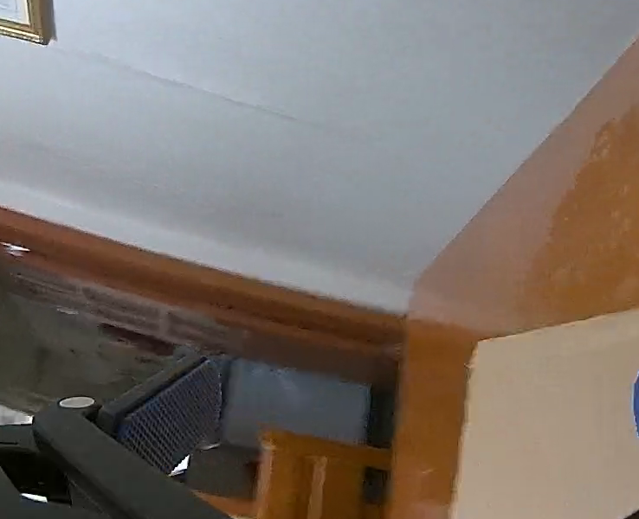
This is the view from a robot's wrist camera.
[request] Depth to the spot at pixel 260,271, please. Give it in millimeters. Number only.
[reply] 2352
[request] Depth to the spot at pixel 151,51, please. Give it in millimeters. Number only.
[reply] 1384
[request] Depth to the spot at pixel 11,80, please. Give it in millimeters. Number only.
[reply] 1564
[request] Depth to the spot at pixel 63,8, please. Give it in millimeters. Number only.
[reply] 1288
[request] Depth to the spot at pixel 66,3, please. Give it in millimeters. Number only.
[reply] 1274
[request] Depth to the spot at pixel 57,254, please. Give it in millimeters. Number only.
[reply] 2257
